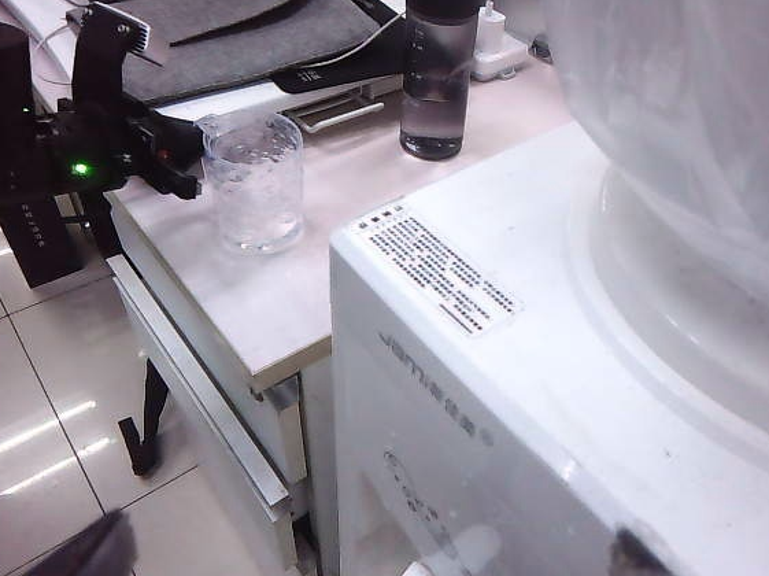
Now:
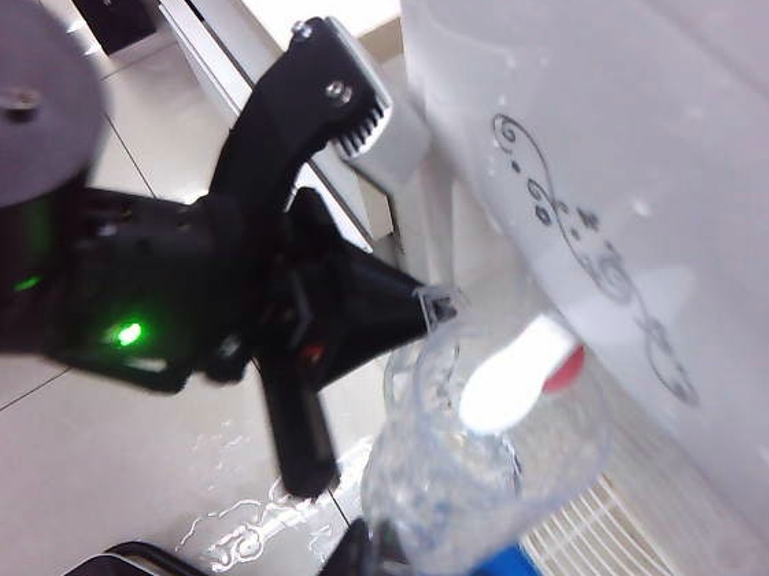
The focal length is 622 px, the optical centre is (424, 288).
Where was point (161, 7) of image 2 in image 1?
[114, 278]
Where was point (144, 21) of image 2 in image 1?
[73, 260]
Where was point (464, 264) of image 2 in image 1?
[365, 520]
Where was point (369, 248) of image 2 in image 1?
[285, 492]
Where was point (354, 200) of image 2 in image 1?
[276, 453]
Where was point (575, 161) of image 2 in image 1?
[423, 484]
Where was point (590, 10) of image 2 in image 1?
[424, 431]
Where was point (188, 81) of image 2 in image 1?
[108, 314]
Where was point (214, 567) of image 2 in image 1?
out of view
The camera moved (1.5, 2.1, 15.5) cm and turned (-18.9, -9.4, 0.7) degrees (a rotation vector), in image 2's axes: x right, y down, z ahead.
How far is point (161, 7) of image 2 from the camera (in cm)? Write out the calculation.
In image 1: (114, 278)
Lens distortion: small
With the camera's turn undone = (114, 278) rotated by (18.9, 9.4, -0.7) degrees = (218, 75)
Disparity in y = 75 - 7 = 68 px
Pixels from centre = 75 - 288 = -213 px
Depth = (focal length * move down - pixels from centre * move ahead) / disparity = (622 * 2.1 - (-213) * 15.5) / 68 = (1306.2 - (-3301.5)) / 68 = 4607.7 / 68 = 67.8 cm
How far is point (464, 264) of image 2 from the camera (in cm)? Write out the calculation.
In image 1: (365, 520)
Lens distortion: small
With the camera's turn undone = (365, 520) rotated by (18.9, 9.4, -0.7) degrees = (470, 304)
Disparity in y = 304 - 264 = 40 px
Pixels from centre = 304 - 288 = 16 px
Depth = (focal length * move down - pixels from centre * move ahead) / disparity = (622 * 2.1 - 16 * 15.5) / 40 = (1306.2 - 248) / 40 = 1058.2 / 40 = 26.5 cm
